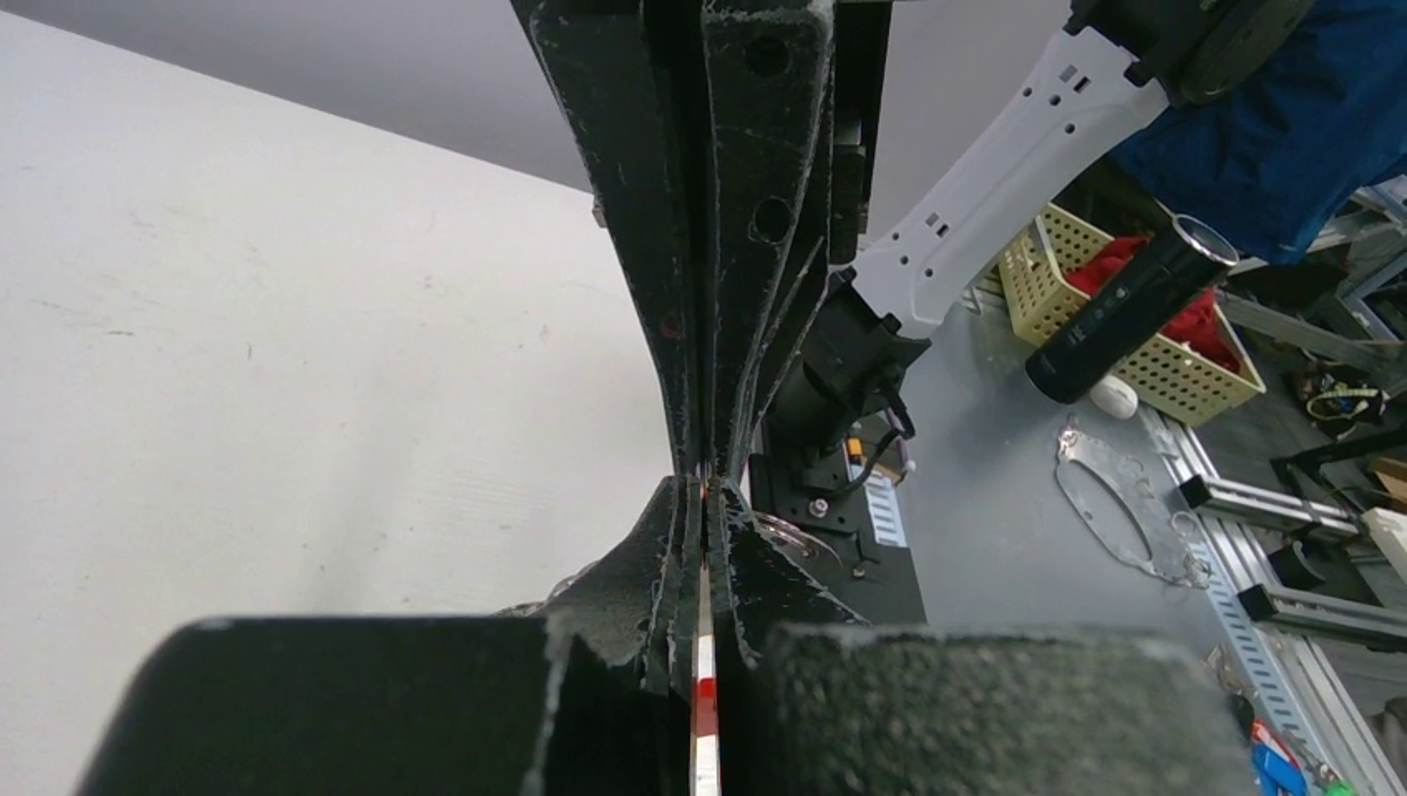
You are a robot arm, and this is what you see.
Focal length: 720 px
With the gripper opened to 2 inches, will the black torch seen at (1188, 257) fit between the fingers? no
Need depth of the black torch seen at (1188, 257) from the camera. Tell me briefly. Around 25.7 inches.
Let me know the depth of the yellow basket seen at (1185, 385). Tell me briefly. Roughly 32.7 inches.
